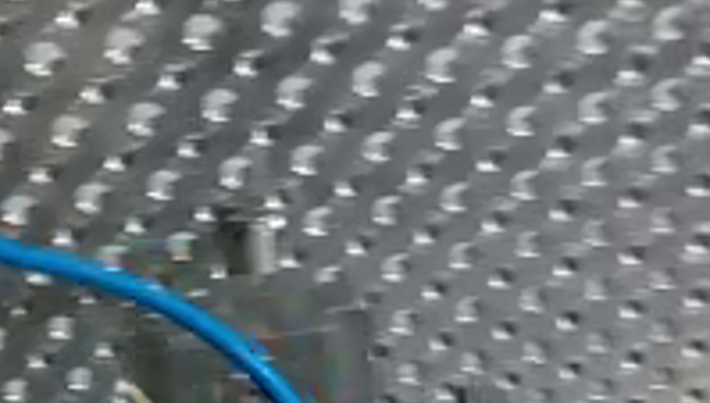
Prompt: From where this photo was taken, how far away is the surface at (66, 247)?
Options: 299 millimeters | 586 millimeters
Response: 299 millimeters

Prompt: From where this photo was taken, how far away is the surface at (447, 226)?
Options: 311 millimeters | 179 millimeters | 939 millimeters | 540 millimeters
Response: 311 millimeters

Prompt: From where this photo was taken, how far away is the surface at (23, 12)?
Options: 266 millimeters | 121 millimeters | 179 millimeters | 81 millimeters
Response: 266 millimeters

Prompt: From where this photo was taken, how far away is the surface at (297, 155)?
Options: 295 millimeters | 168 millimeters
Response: 295 millimeters

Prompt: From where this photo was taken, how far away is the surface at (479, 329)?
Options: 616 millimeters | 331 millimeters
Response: 331 millimeters

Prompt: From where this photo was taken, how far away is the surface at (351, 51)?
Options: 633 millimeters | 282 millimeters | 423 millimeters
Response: 282 millimeters

